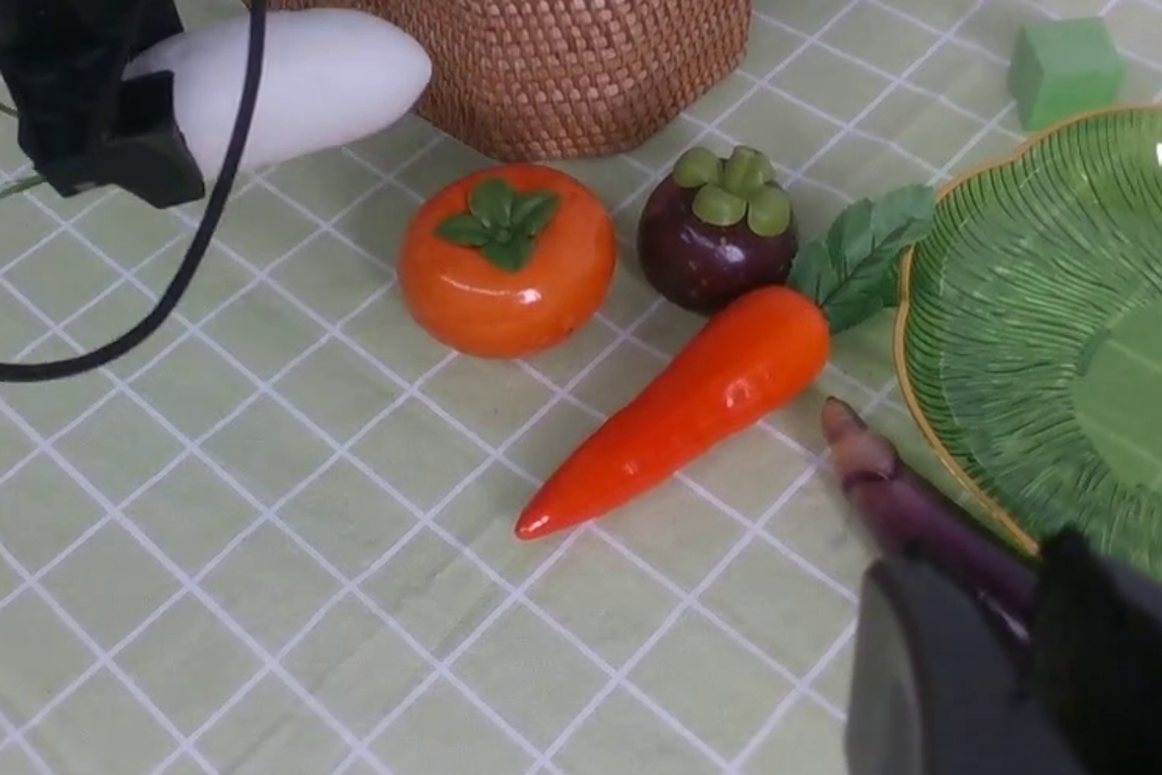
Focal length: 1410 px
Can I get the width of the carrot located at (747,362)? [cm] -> Around 3.9 cm across.
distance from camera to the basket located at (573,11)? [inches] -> Its depth is about 22.7 in.
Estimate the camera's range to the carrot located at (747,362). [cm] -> The depth is 52.6 cm.
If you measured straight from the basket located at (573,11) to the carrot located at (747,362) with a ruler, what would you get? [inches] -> About 6.4 in.
